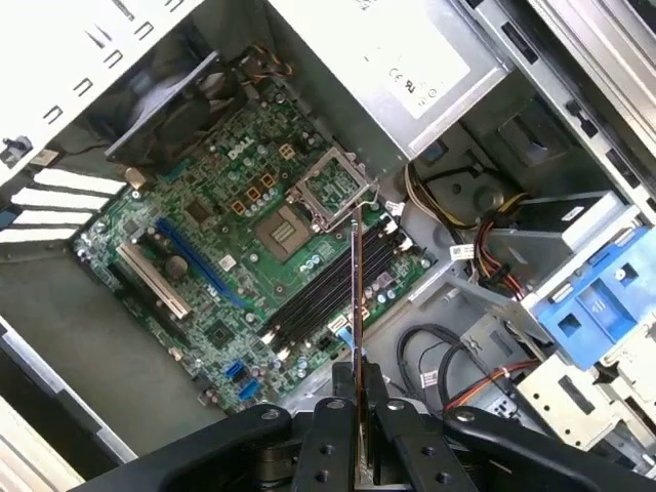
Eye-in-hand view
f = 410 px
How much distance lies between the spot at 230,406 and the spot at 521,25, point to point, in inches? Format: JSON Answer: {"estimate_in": 14.9}
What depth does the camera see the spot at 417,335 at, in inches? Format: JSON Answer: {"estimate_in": 15.9}
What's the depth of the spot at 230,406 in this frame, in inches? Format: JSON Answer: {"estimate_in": 15.3}
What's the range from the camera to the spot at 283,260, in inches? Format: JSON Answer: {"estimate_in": 14.8}
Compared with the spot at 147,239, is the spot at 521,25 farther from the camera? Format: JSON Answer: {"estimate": false}
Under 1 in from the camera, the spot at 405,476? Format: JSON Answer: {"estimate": false}
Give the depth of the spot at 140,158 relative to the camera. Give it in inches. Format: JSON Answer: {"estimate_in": 10.6}
